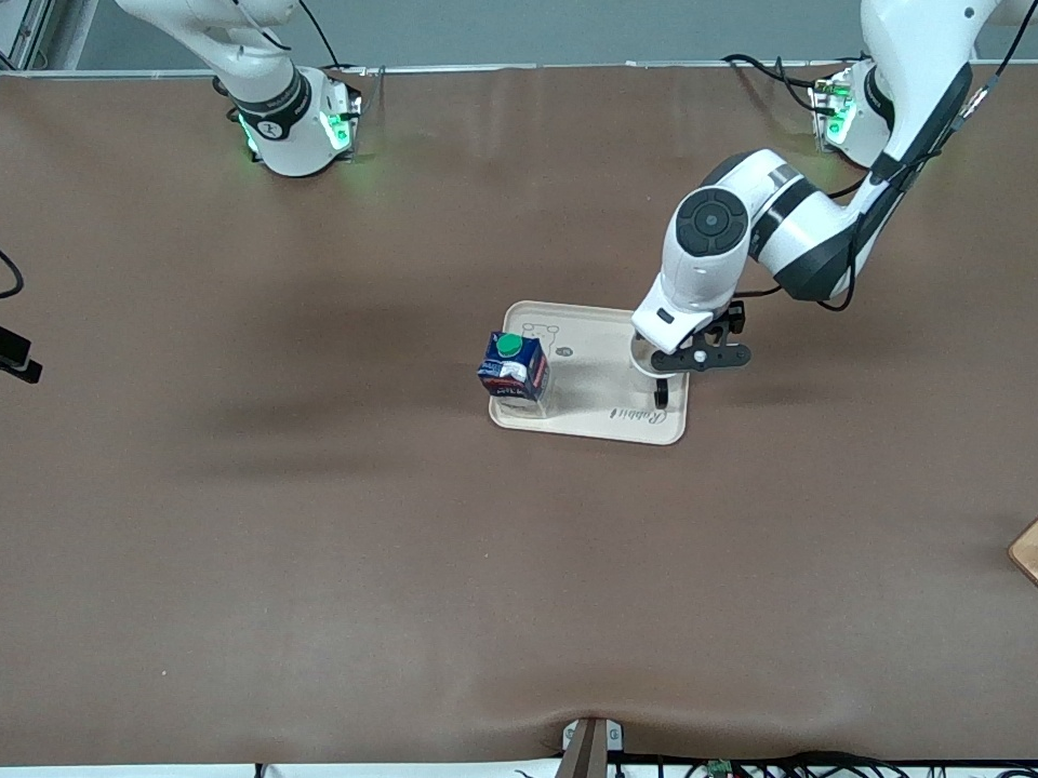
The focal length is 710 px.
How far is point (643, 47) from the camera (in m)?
2.407
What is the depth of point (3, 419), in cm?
113.1
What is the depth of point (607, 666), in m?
0.987
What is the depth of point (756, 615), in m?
1.007
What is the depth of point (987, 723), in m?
0.954
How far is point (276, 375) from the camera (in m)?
1.154
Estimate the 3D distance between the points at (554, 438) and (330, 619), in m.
0.413
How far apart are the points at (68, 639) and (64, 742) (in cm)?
13.5
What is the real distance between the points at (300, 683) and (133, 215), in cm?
87.2
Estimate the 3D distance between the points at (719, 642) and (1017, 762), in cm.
40.9
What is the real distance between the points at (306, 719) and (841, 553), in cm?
78.2
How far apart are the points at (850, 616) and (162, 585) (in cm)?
98.9
